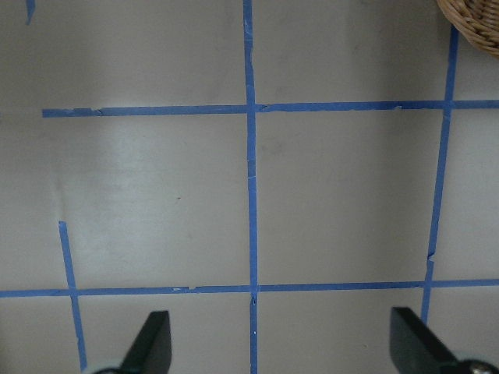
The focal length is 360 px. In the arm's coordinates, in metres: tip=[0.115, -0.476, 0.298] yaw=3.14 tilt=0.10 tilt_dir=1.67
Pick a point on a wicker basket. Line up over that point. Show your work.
Wicker basket: pixel (480, 26)
Where the gripper would land: (258, 188)
Offset right in the image ≈ 0.211 m
Offset up in the image ≈ 0.171 m
Image right, in the arm's axes = (cos(yaw), sin(yaw)) = (cos(3.14), sin(3.14)) = (-1.000, 0.002)
Image up, in the arm's axes = (-sin(yaw), cos(yaw)) = (-0.002, -1.000)
Move = offset right · image right + offset up · image up = 0.211 · (-1.000, 0.002) + 0.171 · (-0.002, -1.000) = (-0.211, -0.171) m
Goal = tip + move = (0.115, -0.476) + (-0.211, -0.171) = (-0.096, -0.647) m
Distance to move = √((-0.211)² + (-0.171)²) = 0.272 m
Lined up before the move (within 0.02 m)? 0.272 ≥ 0.02, so no
